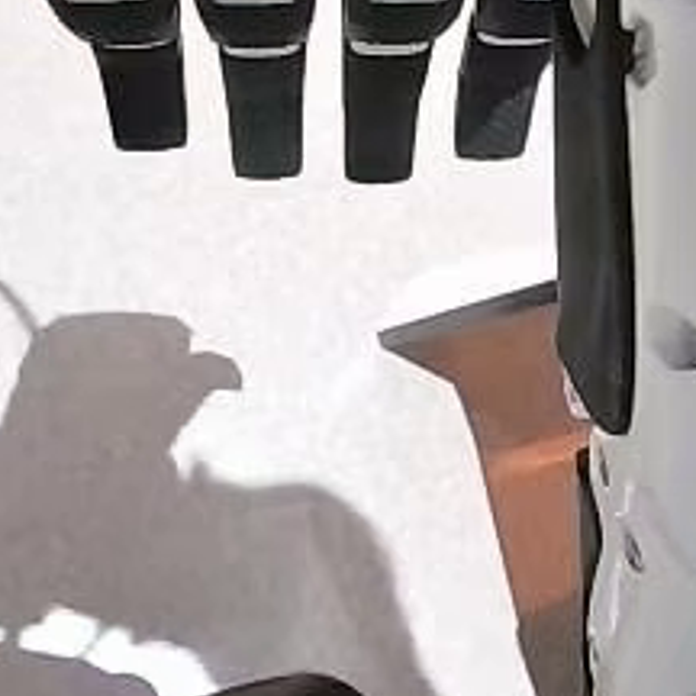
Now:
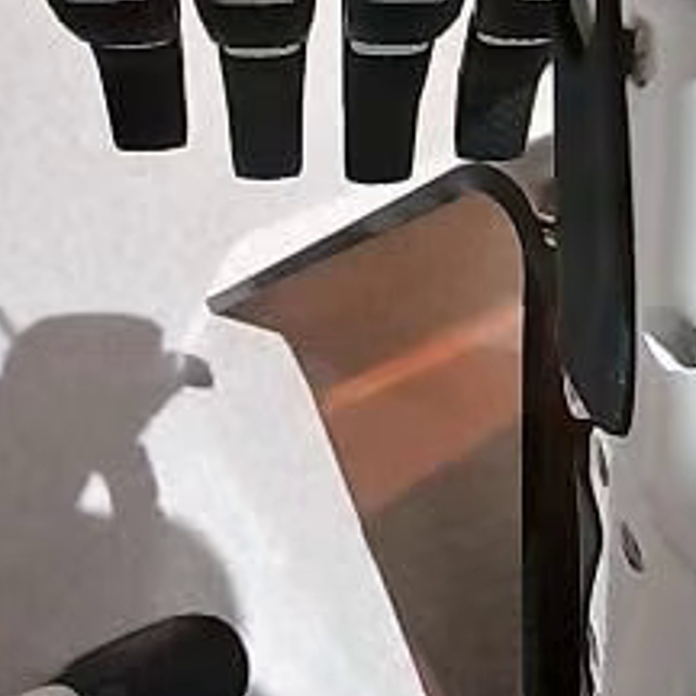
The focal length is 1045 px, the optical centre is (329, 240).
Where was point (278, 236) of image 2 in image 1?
[462, 280]
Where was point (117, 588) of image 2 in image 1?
[244, 629]
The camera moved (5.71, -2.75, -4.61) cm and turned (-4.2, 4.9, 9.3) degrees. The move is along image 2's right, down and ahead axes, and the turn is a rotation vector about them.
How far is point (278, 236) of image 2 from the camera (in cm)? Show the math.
In image 1: (462, 280)
Lens distortion: small
Corrected for the turn = (462, 280) rotated by (4.2, -4.9, -9.3) degrees = (371, 189)
Parallax in x = 371 − 278 = 93 px
Pixels from centre = 371 − 329 = 42 px
Depth = (focal length × move right − pixels from centre × move ahead) / parallax = (1045 × 5.71 − 42 × (-4.61)) / 93 = (5966.95 − (-193.62)) / 93 = 6160.57 / 93 = 66.2 cm
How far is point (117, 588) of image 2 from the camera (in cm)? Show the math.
In image 1: (244, 629)
Lens distortion: small
Corrected for the turn = (244, 629) rotated by (4.2, -4.9, -9.3) degrees = (214, 562)
Parallax in x = 214 − 117 = 97 px
Pixels from centre = 214 − 329 = -115 px
Depth = (focal length × move right − pixels from centre × move ahead) / parallax = (1045 × 5.71 − (-115) × (-4.61)) / 97 = (5966.95 − 530.15) / 97 = 5436.8 / 97 = 56.0 cm
